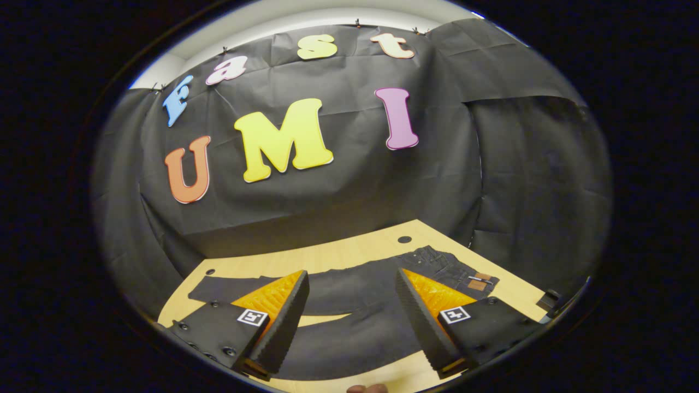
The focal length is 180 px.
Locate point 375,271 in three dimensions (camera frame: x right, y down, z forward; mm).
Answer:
(73, 230, 466)

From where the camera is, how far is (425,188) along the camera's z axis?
749mm

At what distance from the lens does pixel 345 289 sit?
40.8 centimetres

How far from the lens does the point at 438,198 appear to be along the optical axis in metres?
0.778

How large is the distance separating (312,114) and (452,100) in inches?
27.03

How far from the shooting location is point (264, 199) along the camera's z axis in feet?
1.960

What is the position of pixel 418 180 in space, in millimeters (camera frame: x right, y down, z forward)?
(299, -100, 728)

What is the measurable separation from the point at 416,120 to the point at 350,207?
509mm

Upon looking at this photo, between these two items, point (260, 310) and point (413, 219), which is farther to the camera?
point (413, 219)

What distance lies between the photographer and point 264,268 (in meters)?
0.561

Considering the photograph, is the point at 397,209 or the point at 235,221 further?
the point at 397,209

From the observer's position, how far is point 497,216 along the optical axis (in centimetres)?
73.8

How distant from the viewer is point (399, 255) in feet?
1.714

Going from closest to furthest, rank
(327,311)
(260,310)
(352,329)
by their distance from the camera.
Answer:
1. (260,310)
2. (352,329)
3. (327,311)

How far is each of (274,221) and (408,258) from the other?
0.509m

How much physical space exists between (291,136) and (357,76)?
15.21 inches

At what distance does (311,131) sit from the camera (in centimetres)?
56.2

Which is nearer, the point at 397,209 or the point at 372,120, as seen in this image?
the point at 372,120

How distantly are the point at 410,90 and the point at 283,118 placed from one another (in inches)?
21.43

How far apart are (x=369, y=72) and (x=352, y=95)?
0.164 meters

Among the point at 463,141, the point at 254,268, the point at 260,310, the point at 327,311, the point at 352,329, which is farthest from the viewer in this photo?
the point at 463,141

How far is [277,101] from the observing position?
496 mm

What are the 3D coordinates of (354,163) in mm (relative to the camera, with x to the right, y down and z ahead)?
(16, -154, 620)
